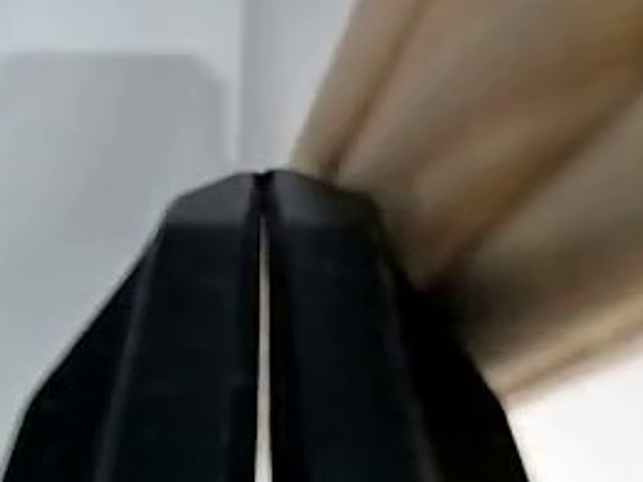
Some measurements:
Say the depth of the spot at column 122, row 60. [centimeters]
13.7

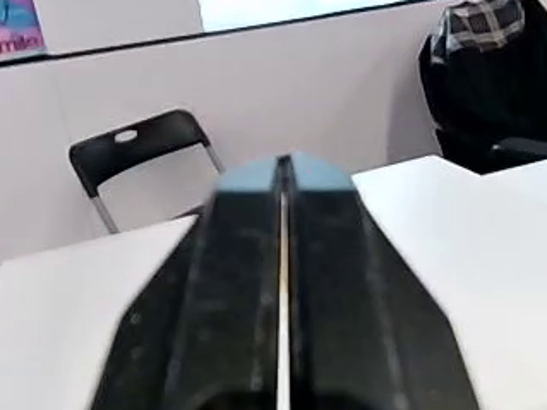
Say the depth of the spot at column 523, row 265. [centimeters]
49.7

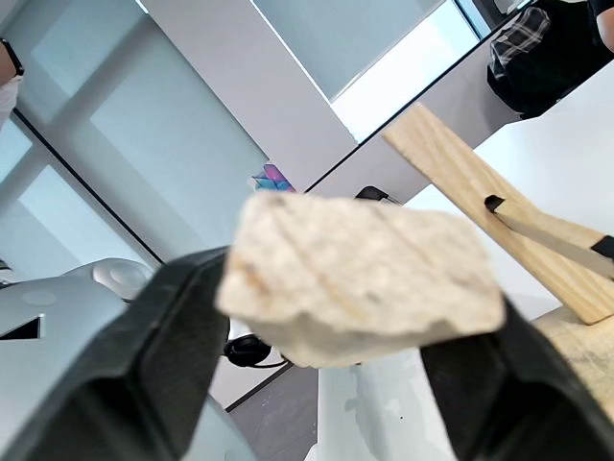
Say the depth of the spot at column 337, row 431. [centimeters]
34.0

